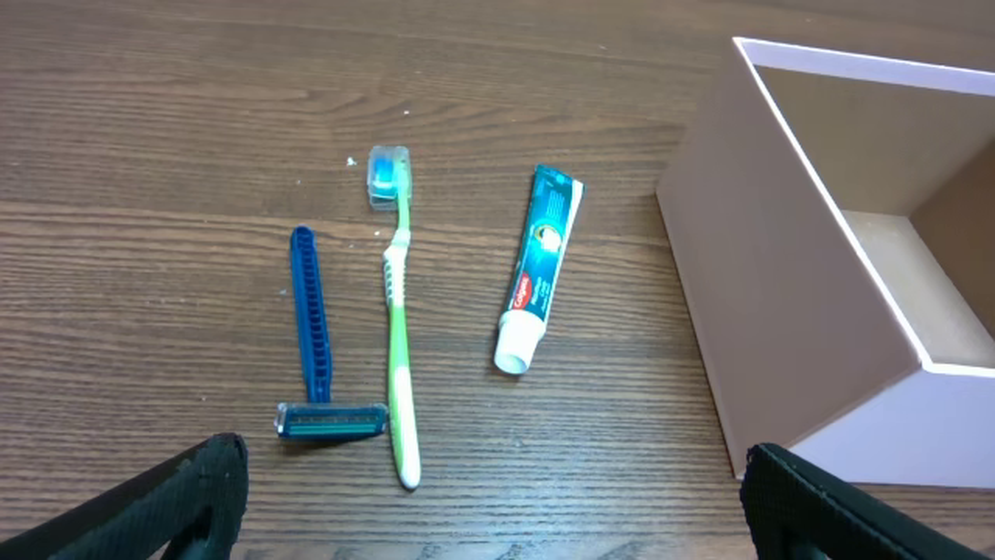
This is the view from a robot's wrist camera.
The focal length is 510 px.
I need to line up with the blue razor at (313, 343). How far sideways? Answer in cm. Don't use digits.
Left: eight centimetres.
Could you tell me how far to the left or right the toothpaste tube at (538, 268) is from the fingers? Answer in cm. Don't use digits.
Right: two centimetres.
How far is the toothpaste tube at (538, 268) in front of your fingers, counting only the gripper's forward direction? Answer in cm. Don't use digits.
Sixteen centimetres.
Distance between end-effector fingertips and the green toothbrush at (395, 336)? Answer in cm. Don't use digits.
Fourteen centimetres.
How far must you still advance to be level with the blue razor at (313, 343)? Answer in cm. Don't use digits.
Eleven centimetres.
